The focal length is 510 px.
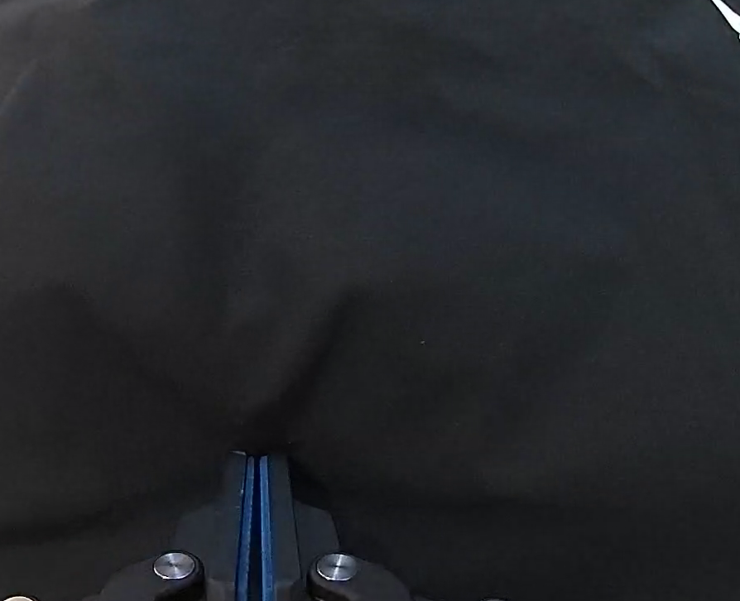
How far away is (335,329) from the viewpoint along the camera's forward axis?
4.66 inches

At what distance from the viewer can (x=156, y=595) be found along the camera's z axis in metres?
0.061

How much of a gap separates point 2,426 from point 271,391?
8.0 centimetres

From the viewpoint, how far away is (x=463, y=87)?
0.448ft

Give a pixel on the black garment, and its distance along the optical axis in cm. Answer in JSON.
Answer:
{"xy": [338, 197], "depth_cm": 12.8}

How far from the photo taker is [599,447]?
0.353 feet

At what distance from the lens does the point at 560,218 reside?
12.0 cm

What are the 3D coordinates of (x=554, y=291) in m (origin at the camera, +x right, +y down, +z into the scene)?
(0.043, -0.002, 0.115)

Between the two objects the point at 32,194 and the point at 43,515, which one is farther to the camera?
the point at 32,194

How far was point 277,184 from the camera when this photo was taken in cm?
13.2

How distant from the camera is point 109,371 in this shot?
119mm

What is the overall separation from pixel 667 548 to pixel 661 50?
155 millimetres

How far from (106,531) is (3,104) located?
0.161 metres

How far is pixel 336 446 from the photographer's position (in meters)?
0.113

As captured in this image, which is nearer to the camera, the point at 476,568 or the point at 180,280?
the point at 476,568

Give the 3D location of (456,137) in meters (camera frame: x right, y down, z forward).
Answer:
(0.024, -0.043, 0.131)

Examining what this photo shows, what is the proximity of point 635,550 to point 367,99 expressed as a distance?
13.6cm

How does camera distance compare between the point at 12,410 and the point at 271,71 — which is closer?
the point at 12,410
